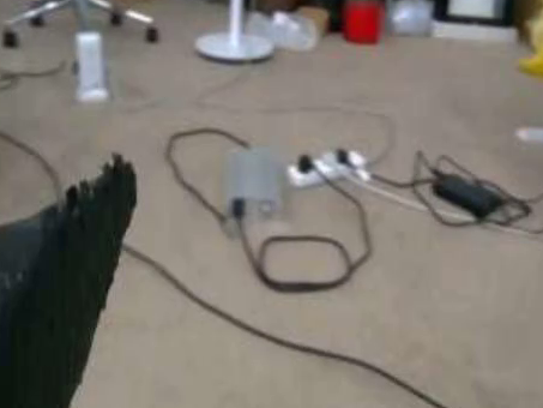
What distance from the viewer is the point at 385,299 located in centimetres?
110.0

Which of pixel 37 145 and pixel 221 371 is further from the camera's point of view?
pixel 37 145

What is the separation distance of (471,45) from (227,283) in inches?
87.09

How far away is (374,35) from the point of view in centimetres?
279.7

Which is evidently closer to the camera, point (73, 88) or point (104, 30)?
point (73, 88)

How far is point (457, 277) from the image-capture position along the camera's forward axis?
1.170 meters

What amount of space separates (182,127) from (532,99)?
1.388 m

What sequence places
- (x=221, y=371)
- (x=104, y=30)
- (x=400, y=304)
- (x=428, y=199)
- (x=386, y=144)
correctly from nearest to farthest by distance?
(x=221, y=371) < (x=400, y=304) < (x=428, y=199) < (x=386, y=144) < (x=104, y=30)

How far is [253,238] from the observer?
1258 mm

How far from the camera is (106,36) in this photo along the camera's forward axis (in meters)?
2.610

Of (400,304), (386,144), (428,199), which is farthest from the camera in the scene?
(386,144)

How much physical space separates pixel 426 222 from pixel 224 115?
75.7 cm

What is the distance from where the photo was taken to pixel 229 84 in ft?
7.047

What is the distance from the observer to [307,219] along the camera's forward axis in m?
1.331

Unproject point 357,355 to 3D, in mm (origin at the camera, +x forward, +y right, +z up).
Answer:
(967, 145, -187)

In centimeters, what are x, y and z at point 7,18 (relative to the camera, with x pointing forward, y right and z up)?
(274.3, -118.2, 63.3)

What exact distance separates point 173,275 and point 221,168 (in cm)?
43.8

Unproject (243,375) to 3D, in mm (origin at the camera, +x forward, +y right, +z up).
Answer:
(927, -41, -198)

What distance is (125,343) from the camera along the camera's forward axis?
0.978 metres

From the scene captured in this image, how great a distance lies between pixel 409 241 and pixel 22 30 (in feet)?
6.526

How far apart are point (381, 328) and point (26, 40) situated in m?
1.994

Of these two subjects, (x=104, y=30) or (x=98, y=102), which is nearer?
(x=98, y=102)

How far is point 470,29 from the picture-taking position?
3007 mm
